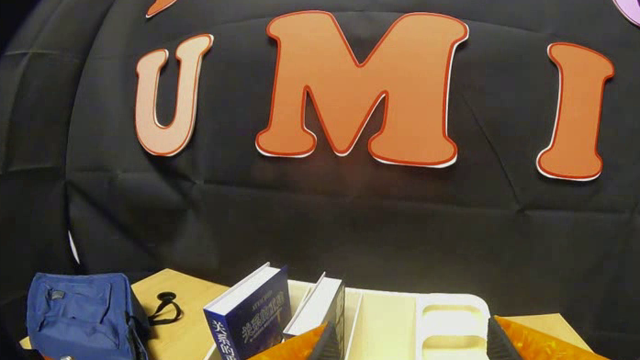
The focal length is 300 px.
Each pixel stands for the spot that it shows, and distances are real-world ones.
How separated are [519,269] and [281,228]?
0.492 metres

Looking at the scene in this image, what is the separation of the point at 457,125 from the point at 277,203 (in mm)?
372

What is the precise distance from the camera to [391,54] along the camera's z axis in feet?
1.461

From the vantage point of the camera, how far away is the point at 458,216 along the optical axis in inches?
18.57

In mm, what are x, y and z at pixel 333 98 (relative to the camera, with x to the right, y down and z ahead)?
(18, -156, 489)

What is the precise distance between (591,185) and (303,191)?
1.814 ft

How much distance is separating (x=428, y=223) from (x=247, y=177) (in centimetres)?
36.4

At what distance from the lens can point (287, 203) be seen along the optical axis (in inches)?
22.69

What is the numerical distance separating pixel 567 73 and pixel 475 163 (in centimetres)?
27.0

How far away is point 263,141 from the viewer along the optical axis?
0.555 m

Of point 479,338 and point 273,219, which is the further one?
point 273,219

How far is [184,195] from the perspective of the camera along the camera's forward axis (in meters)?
0.679

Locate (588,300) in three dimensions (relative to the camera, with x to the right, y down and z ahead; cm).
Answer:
(58.4, 31.6, 40.8)

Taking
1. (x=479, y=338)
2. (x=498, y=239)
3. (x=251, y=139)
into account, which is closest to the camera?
(x=479, y=338)

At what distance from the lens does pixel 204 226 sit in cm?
68.1

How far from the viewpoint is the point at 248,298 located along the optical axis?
0.304 meters

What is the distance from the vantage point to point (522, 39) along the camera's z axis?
382mm

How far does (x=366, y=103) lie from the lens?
0.472 metres

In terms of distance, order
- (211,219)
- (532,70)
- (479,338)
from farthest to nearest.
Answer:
(211,219) > (532,70) > (479,338)

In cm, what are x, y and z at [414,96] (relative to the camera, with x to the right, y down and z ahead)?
(14.6, -15.5, 44.4)

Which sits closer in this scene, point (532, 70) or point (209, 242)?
point (532, 70)

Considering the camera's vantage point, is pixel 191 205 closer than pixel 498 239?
No

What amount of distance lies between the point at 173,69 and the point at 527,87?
0.756 m
